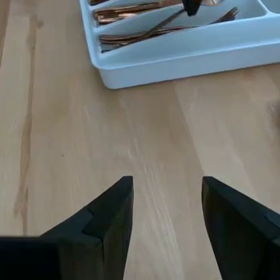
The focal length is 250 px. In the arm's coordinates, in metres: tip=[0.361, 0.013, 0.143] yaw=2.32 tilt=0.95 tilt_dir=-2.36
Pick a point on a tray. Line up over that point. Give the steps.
Tray: pixel (222, 39)
Spot straight below the gripper: (162, 249)
Gap right in the image: about 0.092 m
Gap up in the image: about 0.274 m
Image right, in the arm's axes = (cos(yaw), sin(yaw)) = (cos(2.32), sin(2.32)) = (-0.681, 0.732)
Image up, in the arm's axes = (-sin(yaw), cos(yaw)) = (-0.732, -0.681)
Move = gap right * image right + gap up * image up = 0.092 * (-0.681, 0.732) + 0.274 * (-0.732, -0.681) = (-0.263, -0.119) m
New position = tip + move = (0.361, 0.013) + (-0.263, -0.119) = (0.098, -0.106) m
Distance to move = sqrt((-0.263)^2 + (-0.119)^2) = 0.289 m
Lined up to begin with (within 0.02 m)? 0.289 >= 0.02, so no
